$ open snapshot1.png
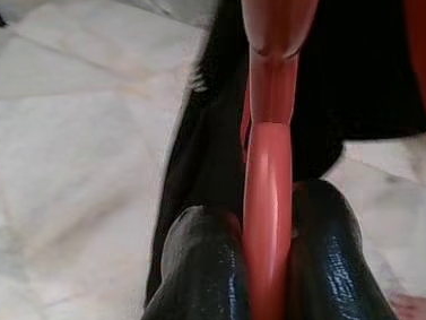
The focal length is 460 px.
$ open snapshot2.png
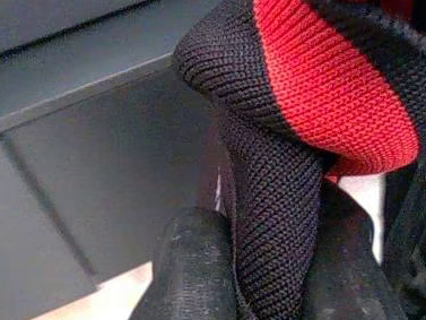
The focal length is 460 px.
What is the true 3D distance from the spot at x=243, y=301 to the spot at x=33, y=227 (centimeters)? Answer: 57.6cm
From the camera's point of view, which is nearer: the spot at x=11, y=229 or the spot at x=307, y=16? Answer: The spot at x=307, y=16
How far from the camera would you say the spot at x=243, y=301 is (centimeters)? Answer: 6.5cm
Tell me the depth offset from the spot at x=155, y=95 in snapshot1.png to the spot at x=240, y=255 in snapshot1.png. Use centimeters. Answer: -101.1cm
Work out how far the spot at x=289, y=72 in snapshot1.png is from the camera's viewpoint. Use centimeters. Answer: 9.3cm
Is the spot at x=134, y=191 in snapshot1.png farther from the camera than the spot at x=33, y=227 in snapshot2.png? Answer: Yes
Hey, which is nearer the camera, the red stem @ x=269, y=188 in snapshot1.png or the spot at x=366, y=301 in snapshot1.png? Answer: The spot at x=366, y=301 in snapshot1.png
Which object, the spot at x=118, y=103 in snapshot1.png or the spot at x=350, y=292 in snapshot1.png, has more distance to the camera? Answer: The spot at x=118, y=103 in snapshot1.png
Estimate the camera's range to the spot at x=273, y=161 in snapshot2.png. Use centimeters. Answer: 6.5cm
